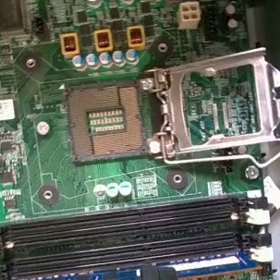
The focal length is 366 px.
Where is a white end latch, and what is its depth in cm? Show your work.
Pixel: (260, 252)
Edge pixels: (249, 254), (272, 254)
Size in pixels = 272 - 249 = 23 px
Physical size: about 1.2 cm
Depth = focal length * physical size / size in pixels = 366 * 1.2 / 23 = 19.1 cm
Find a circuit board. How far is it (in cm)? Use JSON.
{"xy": [58, 185], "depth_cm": 21.1}
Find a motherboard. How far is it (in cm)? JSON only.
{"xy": [21, 138], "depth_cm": 20.9}
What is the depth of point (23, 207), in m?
0.211
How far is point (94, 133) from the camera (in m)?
0.209
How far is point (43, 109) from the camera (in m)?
0.208
